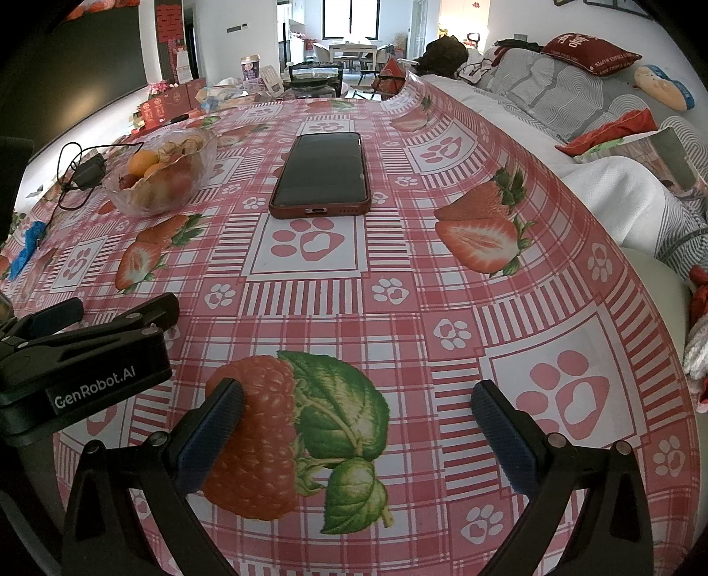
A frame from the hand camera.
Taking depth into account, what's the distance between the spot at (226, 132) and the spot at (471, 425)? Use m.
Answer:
approx. 0.456m
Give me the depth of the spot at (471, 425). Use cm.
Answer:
approx. 10.4cm
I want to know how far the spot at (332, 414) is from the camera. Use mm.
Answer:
approx. 108mm
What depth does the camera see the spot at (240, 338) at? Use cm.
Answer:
approx. 12.9cm
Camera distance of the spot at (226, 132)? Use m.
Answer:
approx. 0.323m
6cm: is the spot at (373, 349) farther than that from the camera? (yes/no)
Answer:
yes
